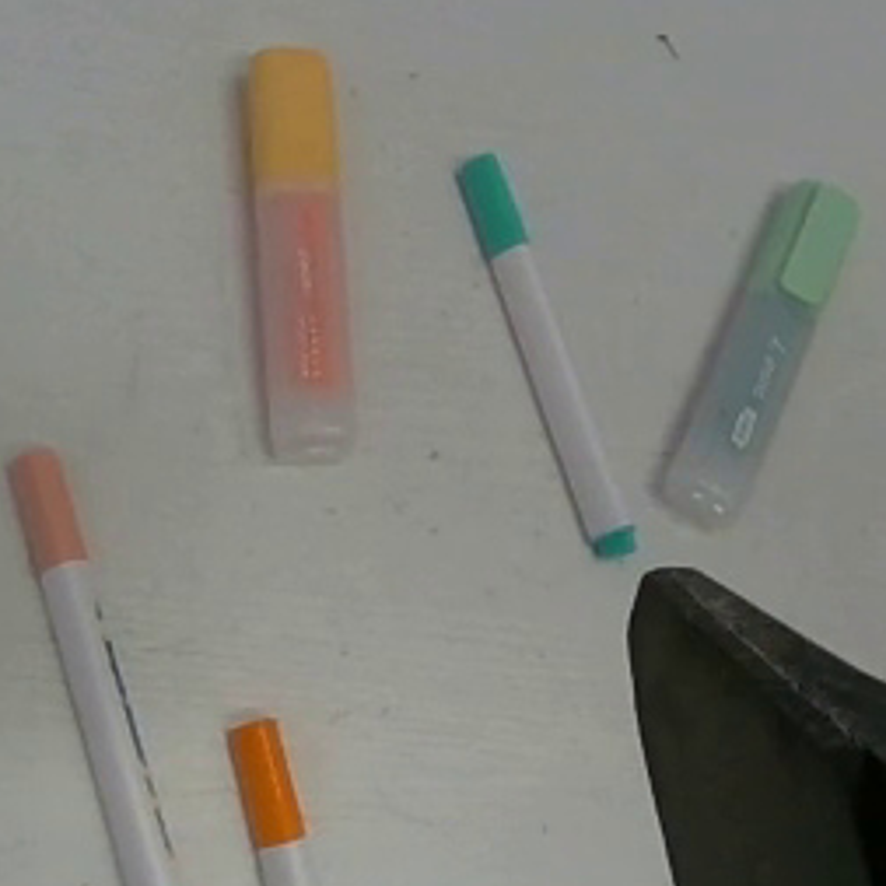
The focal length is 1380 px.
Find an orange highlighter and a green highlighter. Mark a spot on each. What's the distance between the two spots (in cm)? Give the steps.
Orange highlighter: at (292, 78), depth ≈ 38.5 cm
Green highlighter: at (810, 218), depth ≈ 41.4 cm
Gap in the image plane ≈ 16.0 cm
Depth gap = 41.4 − 38.5 = 2.9 cm
Total distance = √(gap in the image plane² + depth gap²) = √(16.0² + 2.9²) = 16.3 cm
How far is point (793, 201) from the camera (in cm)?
42.3
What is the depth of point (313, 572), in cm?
36.4
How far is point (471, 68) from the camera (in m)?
0.42
